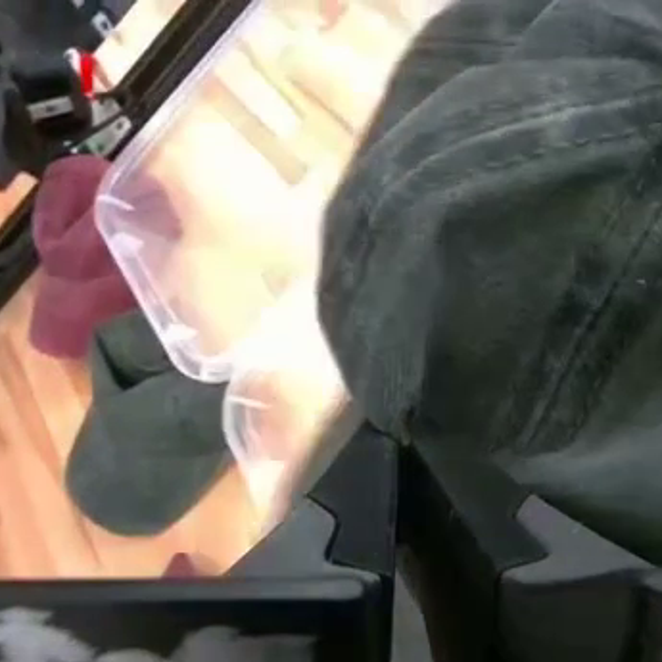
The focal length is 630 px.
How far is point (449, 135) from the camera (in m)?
0.11
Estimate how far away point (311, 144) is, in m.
0.53
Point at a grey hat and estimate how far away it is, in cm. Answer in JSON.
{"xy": [618, 208], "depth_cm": 10.5}
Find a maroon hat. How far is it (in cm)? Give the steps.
Pixel: (87, 296)
Opposite edges: (81, 356), (87, 157)
Size in the image = sqrt((87 - 81)^2 + (356 - 157)^2) = 199 px
Real size: about 19.1 cm
Distance = focal length * real size / size in the image = 630 * 19.1 / 199 = 60.5 cm
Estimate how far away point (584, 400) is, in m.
0.11
